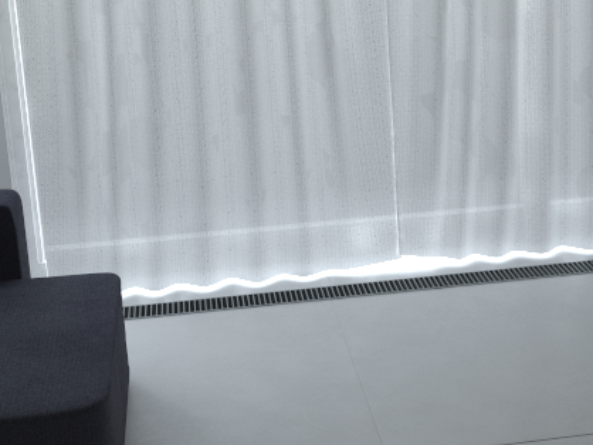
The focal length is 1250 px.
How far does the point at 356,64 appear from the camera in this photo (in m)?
3.94

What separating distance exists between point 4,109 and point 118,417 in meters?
1.45

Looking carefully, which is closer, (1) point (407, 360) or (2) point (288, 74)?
(1) point (407, 360)

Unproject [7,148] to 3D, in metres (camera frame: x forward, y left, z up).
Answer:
(4.03, 0.90, 0.24)

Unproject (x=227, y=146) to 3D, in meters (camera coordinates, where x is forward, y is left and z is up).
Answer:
(3.99, 0.22, 0.24)

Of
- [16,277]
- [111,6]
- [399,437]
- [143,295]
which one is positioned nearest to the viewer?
[399,437]

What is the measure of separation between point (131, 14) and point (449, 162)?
112 centimetres

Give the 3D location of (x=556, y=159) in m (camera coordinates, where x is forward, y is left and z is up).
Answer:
(4.09, -0.86, 0.21)

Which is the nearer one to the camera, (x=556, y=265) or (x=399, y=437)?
(x=399, y=437)

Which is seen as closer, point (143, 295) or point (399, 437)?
point (399, 437)

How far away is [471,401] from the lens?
125 inches

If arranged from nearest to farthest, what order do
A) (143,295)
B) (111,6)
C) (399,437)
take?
(399,437) < (111,6) < (143,295)

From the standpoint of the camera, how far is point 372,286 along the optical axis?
13.2 ft

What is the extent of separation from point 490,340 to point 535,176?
784mm

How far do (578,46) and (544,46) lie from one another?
122 mm

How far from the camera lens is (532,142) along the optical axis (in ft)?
13.3

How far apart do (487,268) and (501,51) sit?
0.71 metres

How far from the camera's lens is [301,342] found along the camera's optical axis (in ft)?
11.8

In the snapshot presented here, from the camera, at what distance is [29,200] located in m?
4.07

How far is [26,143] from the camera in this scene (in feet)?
13.2

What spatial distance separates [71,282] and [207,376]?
0.44 meters

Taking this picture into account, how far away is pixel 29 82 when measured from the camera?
12.6ft

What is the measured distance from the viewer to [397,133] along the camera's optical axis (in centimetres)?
400
